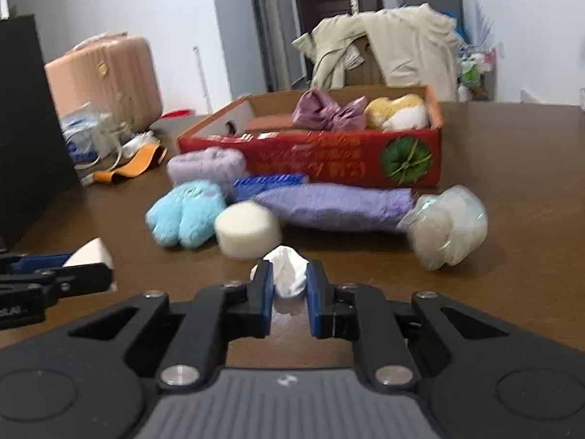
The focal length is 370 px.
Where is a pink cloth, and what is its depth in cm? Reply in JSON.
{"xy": [316, 111], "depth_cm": 56.7}
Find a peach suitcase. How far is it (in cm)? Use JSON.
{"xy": [109, 71], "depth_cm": 68.6}
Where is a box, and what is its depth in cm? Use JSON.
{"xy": [367, 157], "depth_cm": 39.2}
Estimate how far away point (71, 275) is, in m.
0.177
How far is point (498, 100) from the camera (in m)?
1.776
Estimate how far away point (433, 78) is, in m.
1.090
